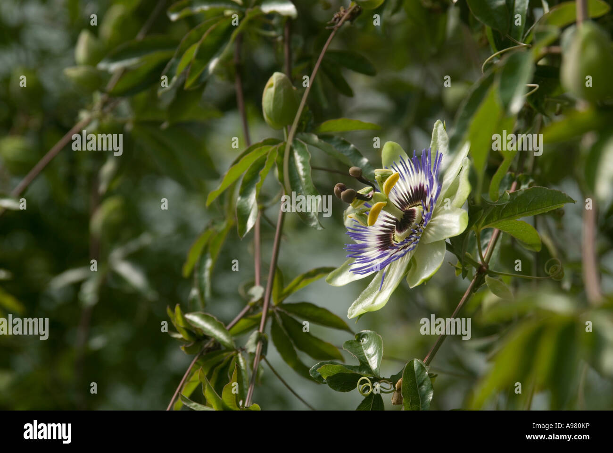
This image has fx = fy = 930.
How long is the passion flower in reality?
I'd guess 85 mm.
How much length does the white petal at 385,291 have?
Estimated 37 mm.
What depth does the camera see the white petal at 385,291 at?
Estimated at 374 mm.
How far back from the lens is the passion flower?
402 mm or so.
